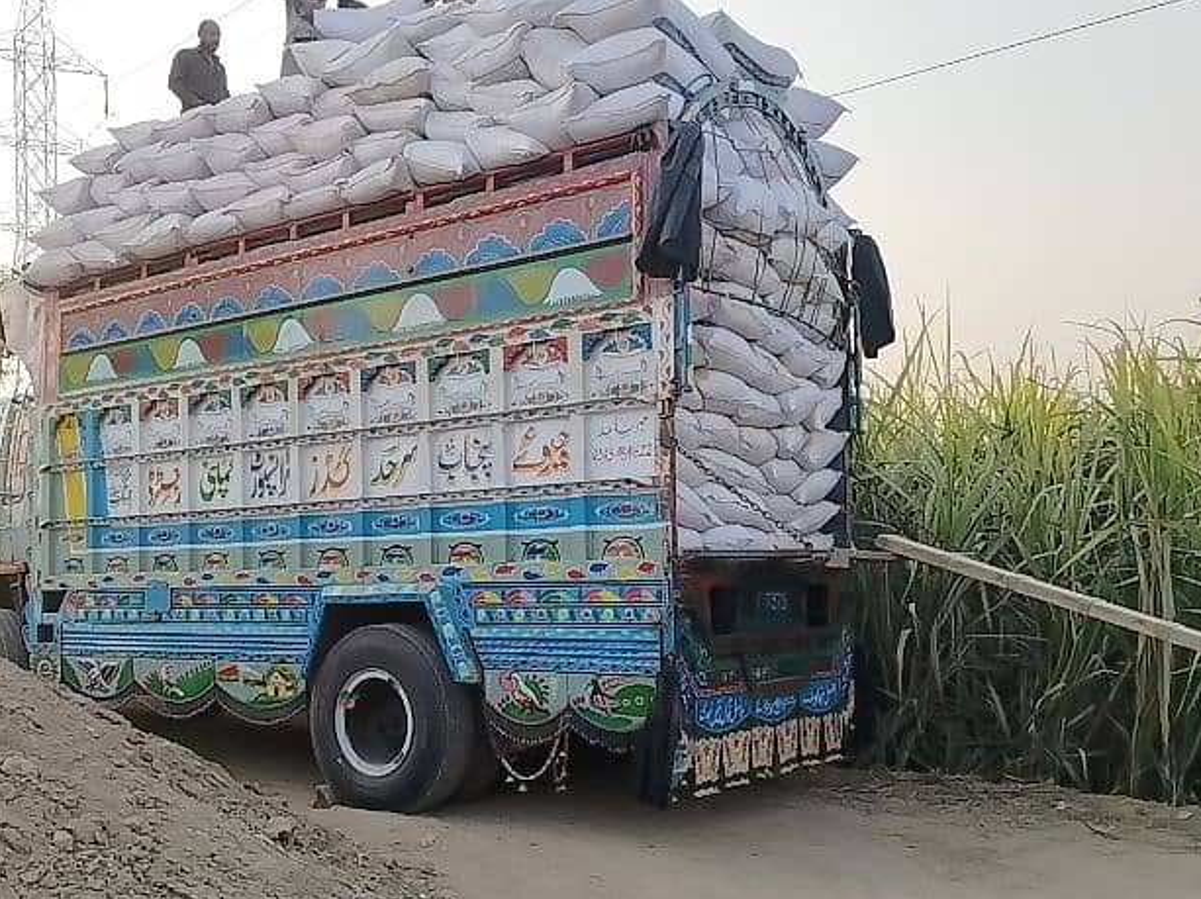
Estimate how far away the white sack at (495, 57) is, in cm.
575.8
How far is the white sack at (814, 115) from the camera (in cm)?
629.7
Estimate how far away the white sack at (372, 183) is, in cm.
606.2
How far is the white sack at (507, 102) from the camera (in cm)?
572.7
